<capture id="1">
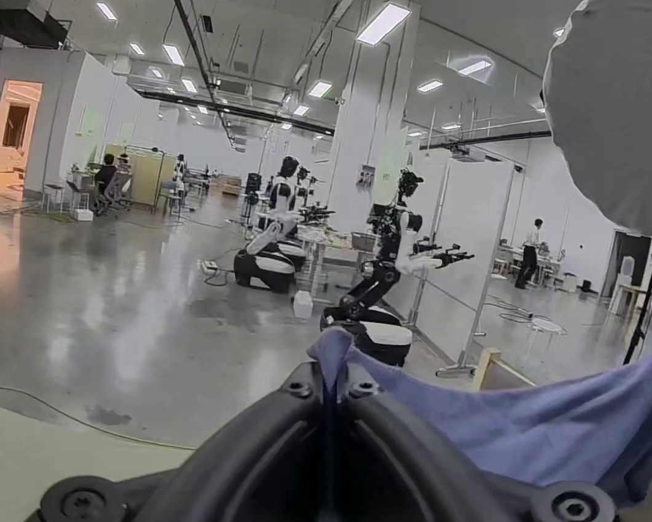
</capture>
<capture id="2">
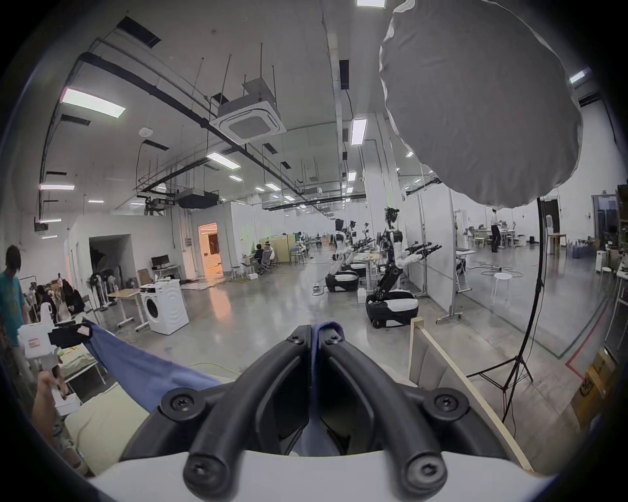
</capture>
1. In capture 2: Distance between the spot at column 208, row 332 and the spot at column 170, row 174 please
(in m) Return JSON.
{"answer_m": 4.78}
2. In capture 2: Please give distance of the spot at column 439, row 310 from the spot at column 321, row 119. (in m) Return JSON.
{"answer_m": 6.26}
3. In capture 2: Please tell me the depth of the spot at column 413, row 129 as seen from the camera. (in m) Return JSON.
{"answer_m": 0.61}
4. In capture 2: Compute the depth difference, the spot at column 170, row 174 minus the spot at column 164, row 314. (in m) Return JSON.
{"answer_m": 1.94}
